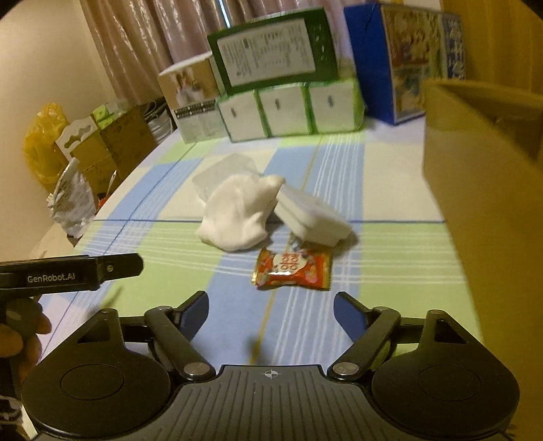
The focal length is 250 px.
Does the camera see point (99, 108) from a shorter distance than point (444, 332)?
no
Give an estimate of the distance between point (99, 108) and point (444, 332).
~1.623 metres
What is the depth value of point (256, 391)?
~0.050 metres
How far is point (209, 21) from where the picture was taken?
~1.019 metres
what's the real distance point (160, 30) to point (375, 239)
~1.682 metres
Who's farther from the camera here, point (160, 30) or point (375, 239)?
point (160, 30)
